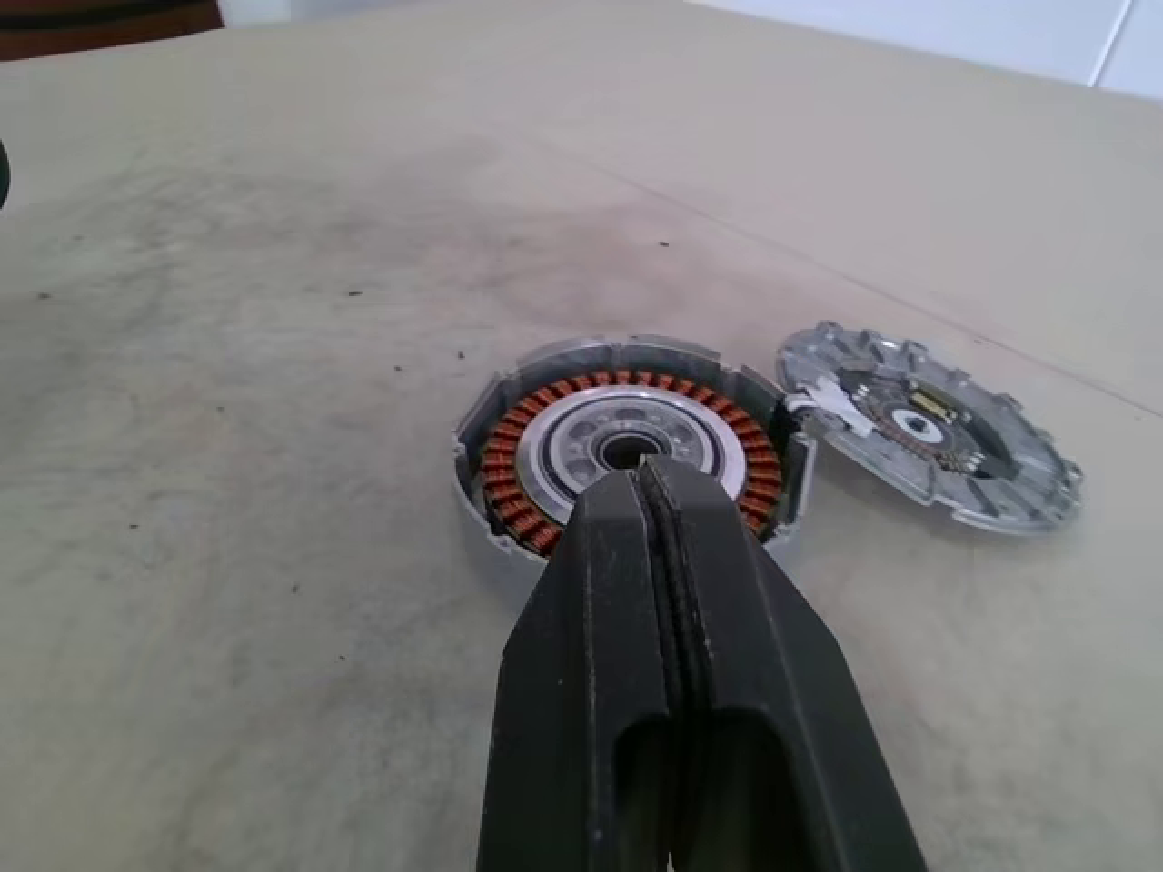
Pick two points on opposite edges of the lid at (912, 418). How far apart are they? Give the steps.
Real size ≈ 8.8 cm
Opposite edges: (783, 343), (1073, 513)
Size in the image = √((1073 - 783)² + (513 - 343)²) = 336 px
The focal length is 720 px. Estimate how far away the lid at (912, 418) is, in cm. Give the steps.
Distance from the camera = focal length · real size / size in the image = 720 · 8.8 / 336 = 18.9 cm
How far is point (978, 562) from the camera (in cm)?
18.0
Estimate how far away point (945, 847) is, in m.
0.133
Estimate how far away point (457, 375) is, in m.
0.245
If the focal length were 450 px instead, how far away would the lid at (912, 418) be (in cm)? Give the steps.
Distance from the camera = focal length · real size / size in the image = 450 · 8.8 / 336 = 11.8 cm
